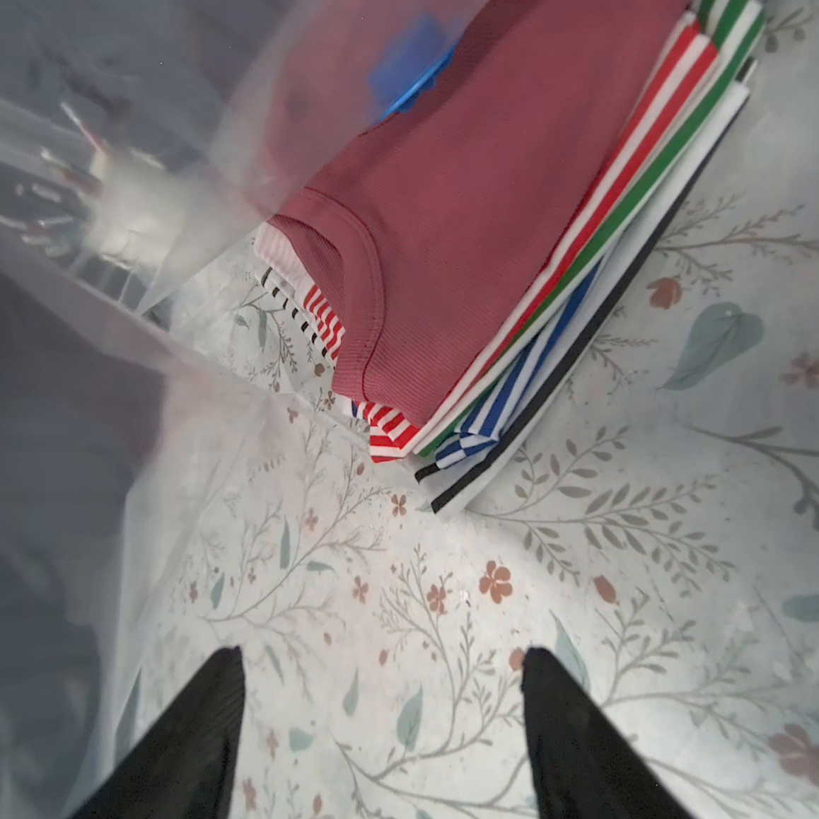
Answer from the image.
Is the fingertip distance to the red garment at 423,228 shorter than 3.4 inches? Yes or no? No
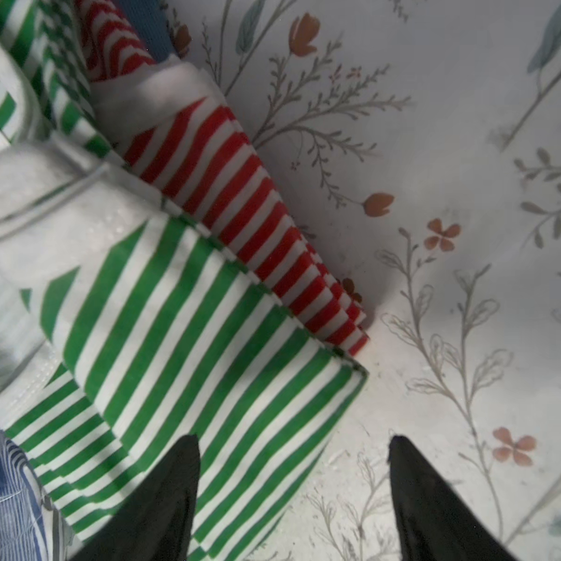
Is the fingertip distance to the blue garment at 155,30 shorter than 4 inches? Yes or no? No
